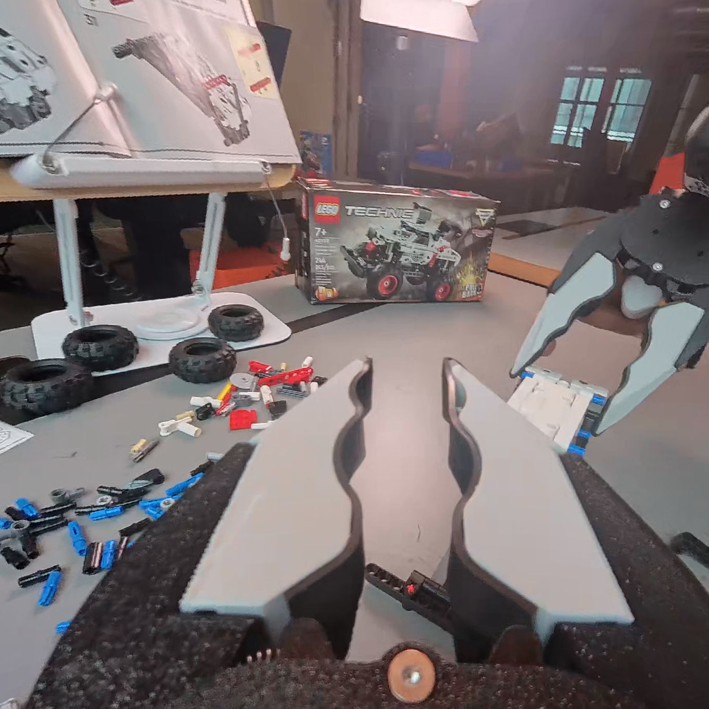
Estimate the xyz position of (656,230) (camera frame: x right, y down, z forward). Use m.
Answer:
(0.202, -0.080, 0.266)

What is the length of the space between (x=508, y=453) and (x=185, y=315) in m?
0.471

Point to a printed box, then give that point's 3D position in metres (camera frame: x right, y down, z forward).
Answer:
[397,245], at (0.064, -0.138, 0.579)

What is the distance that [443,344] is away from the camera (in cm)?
50.4

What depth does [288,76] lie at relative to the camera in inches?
169.84

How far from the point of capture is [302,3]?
14.080 feet

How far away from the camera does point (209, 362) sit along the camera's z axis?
0.387 metres

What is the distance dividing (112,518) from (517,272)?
73.0 centimetres

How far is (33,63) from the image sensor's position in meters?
0.333

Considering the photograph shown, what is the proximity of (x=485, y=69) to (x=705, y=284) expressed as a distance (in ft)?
2.182

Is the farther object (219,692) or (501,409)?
(501,409)

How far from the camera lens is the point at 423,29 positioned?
66.2 centimetres

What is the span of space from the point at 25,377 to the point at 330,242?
1.114 ft

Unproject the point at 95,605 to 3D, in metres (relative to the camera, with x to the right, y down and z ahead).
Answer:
(-0.038, 0.038, 0.064)

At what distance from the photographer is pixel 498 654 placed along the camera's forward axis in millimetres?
50

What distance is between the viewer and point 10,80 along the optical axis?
1.060 ft

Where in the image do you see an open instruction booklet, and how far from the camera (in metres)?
(72, 44), 0.359 metres
